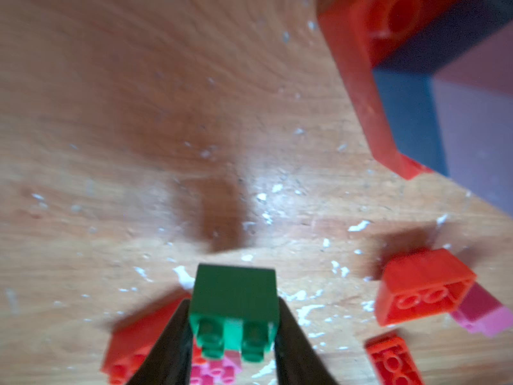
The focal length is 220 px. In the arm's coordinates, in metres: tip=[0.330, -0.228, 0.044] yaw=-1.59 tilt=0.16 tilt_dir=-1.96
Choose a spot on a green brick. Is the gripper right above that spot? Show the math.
Green brick: pixel (234, 286)
Where the gripper would land: (229, 308)
Error right in the picture ~ 0.002 m
Error up in the picture ~ 0.015 m
Picture right, in the arm's axes = (cos(yaw), sin(yaw)) = (cos(-1.59), sin(-1.59)) = (-0.019, -1.000)
Picture up, in the arm's axes = (-sin(yaw), cos(yaw)) = (1.000, -0.019)
Move = error right * picture right + error up * picture up = 0.002 * (-0.019, -1.000) + 0.015 * (1.000, -0.019) = (0.015, -0.002) m
New position = tip + move = (0.330, -0.228) + (0.015, -0.002) = (0.345, -0.230) m
Distance to move = sqrt(0.015**2 + (-0.002)**2) = 0.015 m
Lined up (within 0.02 m)? 0.015 < 0.02, so yes
